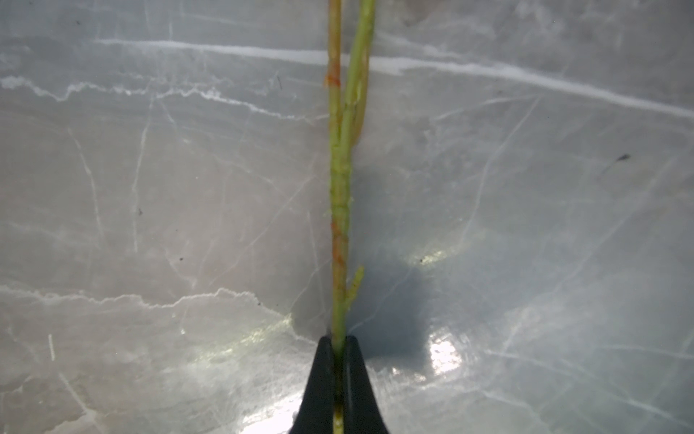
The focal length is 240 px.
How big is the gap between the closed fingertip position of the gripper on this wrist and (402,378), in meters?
0.029

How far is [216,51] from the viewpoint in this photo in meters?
0.093

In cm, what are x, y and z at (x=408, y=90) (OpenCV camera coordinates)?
(2.5, -4.0, 8.8)

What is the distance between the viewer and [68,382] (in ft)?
0.368

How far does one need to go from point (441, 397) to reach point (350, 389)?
0.052 m

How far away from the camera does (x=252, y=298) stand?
0.328 ft

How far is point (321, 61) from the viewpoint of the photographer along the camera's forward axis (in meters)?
0.090

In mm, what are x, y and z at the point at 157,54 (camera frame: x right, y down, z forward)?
(-71, -57, 96)

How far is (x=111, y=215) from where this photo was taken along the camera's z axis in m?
0.103

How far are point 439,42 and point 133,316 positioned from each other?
0.160 meters

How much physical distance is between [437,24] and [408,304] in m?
0.096

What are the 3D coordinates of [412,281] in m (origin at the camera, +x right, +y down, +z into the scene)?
(0.028, 0.026, 0.093)

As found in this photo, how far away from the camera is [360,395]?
0.215ft

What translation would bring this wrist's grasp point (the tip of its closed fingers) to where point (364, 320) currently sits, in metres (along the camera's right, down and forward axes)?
(0.011, -0.009, 0.002)

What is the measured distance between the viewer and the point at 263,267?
98 mm

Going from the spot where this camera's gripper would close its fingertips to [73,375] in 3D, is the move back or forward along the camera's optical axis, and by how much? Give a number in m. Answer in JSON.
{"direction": "forward", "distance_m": 0.017}

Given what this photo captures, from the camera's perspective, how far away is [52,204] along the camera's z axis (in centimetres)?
10.6

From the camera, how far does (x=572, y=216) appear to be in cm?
8.6

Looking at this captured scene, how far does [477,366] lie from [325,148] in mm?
98

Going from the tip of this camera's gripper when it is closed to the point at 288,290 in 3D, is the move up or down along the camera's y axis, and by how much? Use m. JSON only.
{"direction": "up", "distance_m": 0.020}

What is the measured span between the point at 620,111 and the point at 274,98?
12.1 cm

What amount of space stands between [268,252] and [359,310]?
0.042 m
